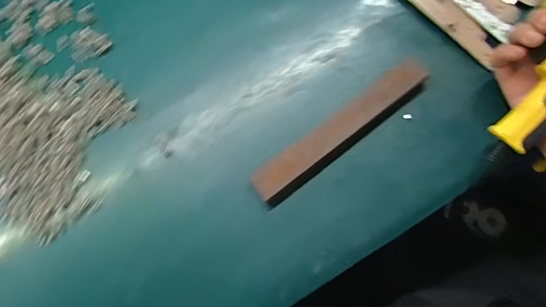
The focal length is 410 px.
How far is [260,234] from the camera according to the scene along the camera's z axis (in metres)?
0.376

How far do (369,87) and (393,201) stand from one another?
11.3 cm

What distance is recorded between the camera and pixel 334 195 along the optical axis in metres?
0.383

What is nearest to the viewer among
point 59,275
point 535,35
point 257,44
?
point 535,35

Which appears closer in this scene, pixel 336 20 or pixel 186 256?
pixel 186 256

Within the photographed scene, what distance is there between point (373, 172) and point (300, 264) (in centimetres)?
11.0

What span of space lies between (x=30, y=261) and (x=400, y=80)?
38.7 cm

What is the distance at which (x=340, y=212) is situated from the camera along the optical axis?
14.85 inches

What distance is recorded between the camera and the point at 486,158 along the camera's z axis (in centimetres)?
37.4

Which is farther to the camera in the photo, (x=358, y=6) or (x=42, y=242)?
(x=358, y=6)

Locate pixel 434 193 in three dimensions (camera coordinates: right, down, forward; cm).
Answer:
(14.9, 3.7, 37.8)

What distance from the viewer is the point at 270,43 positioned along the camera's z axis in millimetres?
424

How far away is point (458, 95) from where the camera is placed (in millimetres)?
401

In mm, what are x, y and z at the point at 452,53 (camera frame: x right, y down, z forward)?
(180, -101, 411)

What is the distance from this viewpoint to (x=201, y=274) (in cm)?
37.7

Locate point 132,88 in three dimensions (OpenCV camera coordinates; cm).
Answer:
(-14.1, -6.5, 41.1)

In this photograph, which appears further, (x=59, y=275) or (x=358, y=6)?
(x=358, y=6)

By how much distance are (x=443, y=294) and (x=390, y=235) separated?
166 millimetres

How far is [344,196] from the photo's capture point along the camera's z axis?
1.255 ft

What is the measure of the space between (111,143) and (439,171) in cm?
31.5

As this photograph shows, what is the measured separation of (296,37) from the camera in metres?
0.426

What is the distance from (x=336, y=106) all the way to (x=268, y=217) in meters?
0.126

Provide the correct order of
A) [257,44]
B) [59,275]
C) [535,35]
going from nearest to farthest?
[535,35], [59,275], [257,44]
